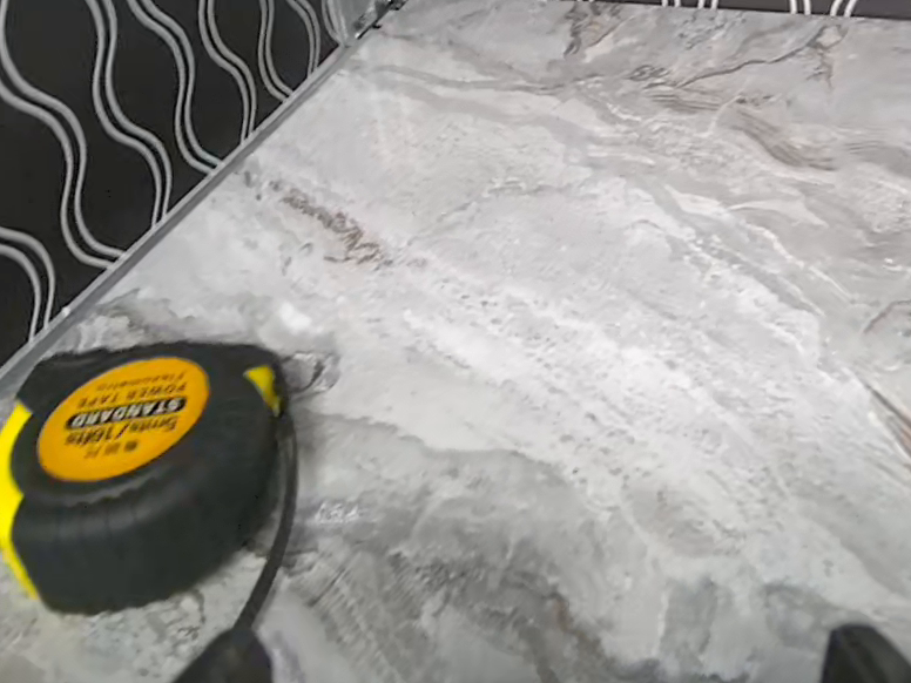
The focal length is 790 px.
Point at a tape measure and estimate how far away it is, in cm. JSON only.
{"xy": [134, 481], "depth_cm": 18.4}
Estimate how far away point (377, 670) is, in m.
0.184
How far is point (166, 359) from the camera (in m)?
0.221
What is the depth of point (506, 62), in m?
0.431
